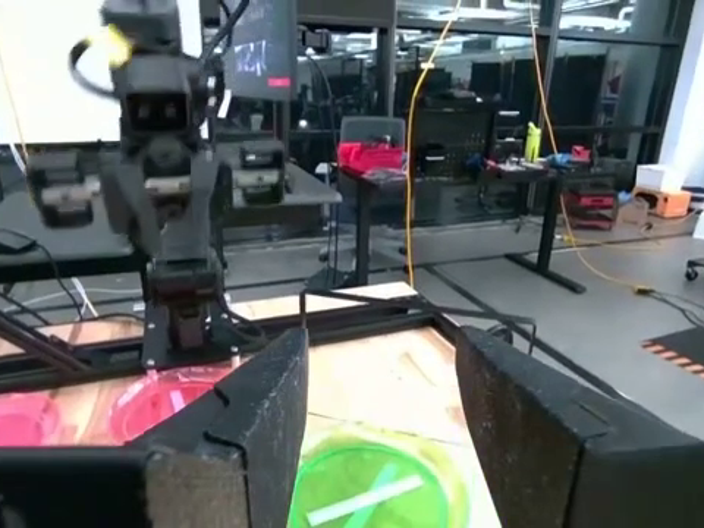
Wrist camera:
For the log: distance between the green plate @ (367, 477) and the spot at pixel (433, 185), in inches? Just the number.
86.6

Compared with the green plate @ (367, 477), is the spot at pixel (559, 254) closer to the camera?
no

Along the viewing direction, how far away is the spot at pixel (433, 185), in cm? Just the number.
247.1

